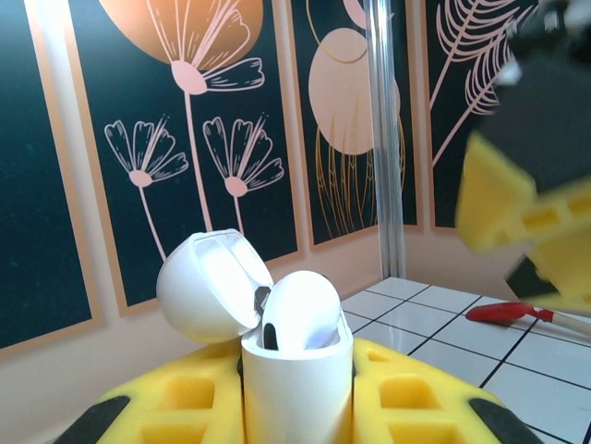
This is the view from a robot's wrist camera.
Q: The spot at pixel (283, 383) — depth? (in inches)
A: 2.5 inches
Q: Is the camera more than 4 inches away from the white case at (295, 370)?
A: no
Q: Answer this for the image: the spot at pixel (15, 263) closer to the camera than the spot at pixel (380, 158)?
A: yes
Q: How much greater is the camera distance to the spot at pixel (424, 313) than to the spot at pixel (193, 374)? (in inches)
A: 21.6 inches
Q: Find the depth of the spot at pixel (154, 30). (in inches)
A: 18.9 inches
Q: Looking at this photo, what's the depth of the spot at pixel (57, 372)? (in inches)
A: 17.0 inches
